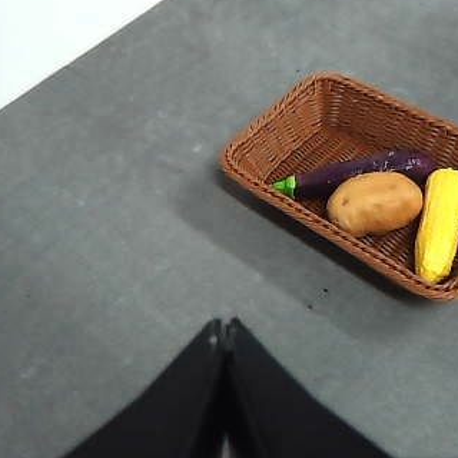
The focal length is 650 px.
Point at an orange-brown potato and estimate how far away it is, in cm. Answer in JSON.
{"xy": [372, 202], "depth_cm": 63.8}
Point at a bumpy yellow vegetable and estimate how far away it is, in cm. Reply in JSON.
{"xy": [441, 223], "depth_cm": 62.3}
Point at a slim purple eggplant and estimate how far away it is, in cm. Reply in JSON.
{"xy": [358, 171], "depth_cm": 68.5}
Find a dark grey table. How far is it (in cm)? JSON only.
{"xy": [40, 251], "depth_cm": 72.5}
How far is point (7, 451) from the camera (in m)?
0.58
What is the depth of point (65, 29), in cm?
90.6
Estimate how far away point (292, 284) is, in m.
0.65
